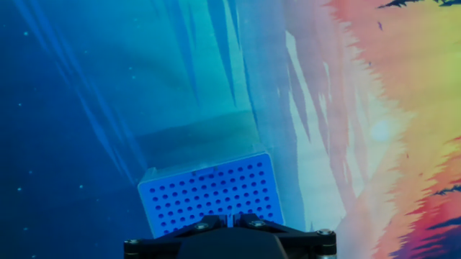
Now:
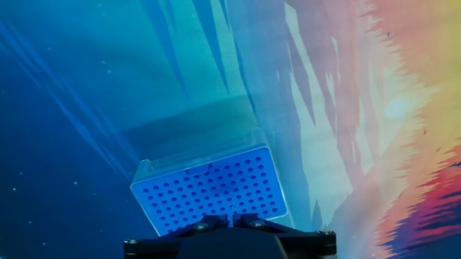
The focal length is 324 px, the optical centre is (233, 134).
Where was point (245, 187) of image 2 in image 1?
[246, 193]
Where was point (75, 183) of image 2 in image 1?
[81, 186]
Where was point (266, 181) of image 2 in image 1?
[265, 189]
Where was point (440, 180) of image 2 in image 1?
[426, 208]
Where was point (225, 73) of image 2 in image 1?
[233, 86]
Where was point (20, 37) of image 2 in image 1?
[62, 41]
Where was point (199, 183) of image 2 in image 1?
[203, 187]
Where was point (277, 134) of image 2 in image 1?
[276, 149]
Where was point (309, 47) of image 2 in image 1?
[305, 70]
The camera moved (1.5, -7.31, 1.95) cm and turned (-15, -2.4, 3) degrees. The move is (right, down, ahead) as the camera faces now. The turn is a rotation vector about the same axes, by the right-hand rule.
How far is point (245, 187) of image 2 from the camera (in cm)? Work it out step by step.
Match in image 1: (246, 193)
Lens distortion: small
Corrected for the turn = (246, 193) rotated by (15, 2.4, -3) degrees = (260, 106)
Shift in y = 106 - 187 = -81 px
Pixels from centre = 106 - 134 = -28 px
Depth = (focal length * move down - pixels from centre * move ahead) / shift = (324 * (-7.31) - (-28) * 1.95) / (-81) = (-2368.44 - (-54.6)) / (-81) = -2313.84 / (-81) = 28.6 cm
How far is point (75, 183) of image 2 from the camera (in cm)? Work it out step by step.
Match in image 1: (81, 186)
Lens distortion: small
Corrected for the turn = (81, 186) rotated by (15, 2.4, -3) degrees = (99, 108)
Shift in y = 108 - 183 = -75 px
Pixels from centre = 108 - 134 = -26 px
Depth = (focal length * move down - pixels from centre * move ahead) / shift = (324 * (-7.31) - (-26) * 1.95) / (-75) = (-2368.44 - (-50.7)) / (-75) = -2317.74 / (-75) = 30.9 cm
